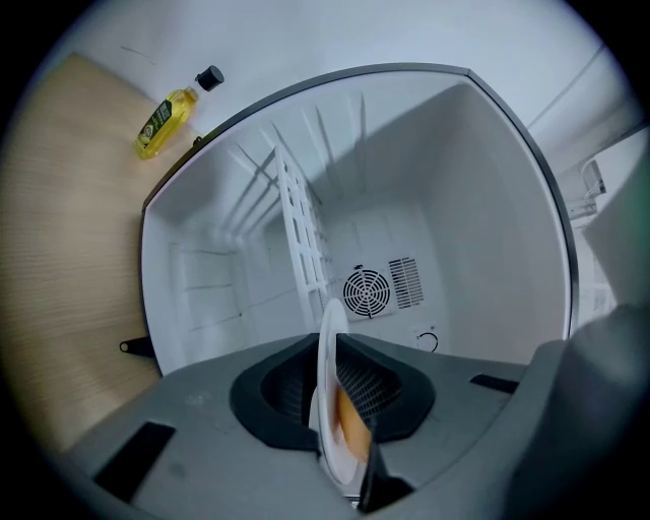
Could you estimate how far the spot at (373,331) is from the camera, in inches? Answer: I'd say 9.7 inches.
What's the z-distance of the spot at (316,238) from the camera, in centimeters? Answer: Around 18.8 centimeters.
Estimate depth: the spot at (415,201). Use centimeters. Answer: Approximately 24.4 centimeters.
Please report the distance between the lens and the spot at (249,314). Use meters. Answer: Its depth is about 0.285 meters.
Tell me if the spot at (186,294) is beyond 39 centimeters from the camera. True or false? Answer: False
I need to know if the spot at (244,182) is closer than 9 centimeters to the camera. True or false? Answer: False
